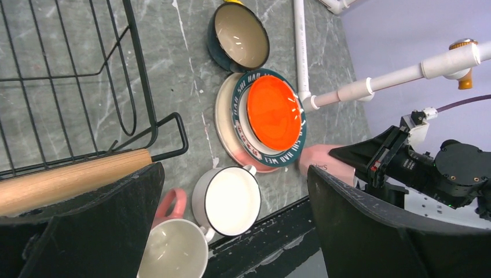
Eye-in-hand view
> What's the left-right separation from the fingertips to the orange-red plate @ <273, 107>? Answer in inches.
Right by 2.4 in
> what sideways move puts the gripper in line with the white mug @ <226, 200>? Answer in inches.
Left by 1.0 in
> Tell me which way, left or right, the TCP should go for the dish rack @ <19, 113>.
Left
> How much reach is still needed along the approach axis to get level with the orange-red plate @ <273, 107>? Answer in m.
0.294 m
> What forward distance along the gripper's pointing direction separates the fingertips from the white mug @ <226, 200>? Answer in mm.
98 mm
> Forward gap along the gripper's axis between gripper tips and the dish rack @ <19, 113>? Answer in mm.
123 mm
